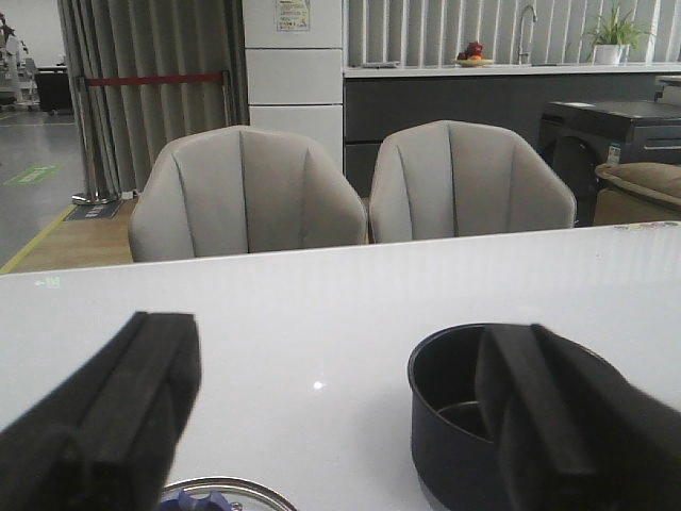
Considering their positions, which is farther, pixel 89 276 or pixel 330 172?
pixel 330 172

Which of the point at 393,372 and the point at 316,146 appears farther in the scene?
the point at 316,146

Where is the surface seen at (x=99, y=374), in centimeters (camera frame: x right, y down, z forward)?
(-3.9, 2.3, 8.6)

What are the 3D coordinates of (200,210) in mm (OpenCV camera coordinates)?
(-283, -48, 1059)

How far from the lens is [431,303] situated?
0.71 metres

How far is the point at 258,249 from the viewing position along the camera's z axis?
112.3cm

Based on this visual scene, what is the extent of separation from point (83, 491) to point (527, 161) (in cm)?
120.3

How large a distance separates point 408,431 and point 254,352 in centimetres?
20.8

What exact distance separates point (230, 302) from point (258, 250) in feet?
1.35

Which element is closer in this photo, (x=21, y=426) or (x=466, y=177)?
(x=21, y=426)

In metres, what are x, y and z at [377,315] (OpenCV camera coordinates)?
(0.048, 0.107, 0.686)

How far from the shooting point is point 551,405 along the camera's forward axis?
0.277 ft

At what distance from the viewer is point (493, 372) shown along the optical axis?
99mm

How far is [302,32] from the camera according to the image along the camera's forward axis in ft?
8.55

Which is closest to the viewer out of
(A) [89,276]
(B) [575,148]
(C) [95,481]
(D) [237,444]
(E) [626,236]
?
(C) [95,481]

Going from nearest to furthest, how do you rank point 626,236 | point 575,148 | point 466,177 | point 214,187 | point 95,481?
point 95,481, point 626,236, point 214,187, point 466,177, point 575,148

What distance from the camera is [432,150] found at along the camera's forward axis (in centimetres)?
119.4

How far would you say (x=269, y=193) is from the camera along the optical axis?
110.7 centimetres

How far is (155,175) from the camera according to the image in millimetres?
1015

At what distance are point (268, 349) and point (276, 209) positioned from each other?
53.4 centimetres

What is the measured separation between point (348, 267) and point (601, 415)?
750 mm

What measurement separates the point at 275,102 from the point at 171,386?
107.19 inches

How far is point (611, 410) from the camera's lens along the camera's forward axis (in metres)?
0.08
